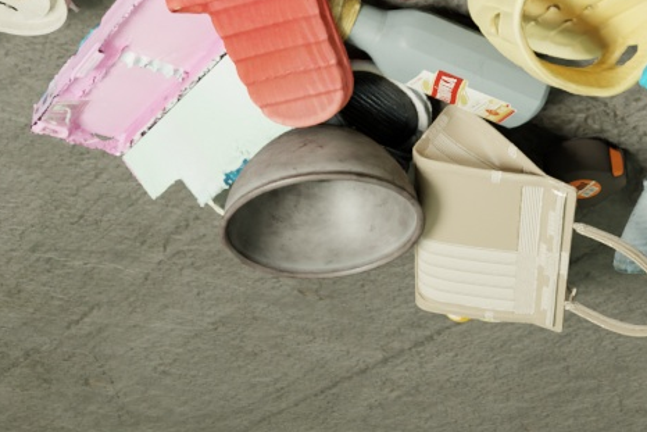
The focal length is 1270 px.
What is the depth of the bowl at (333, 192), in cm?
91.8
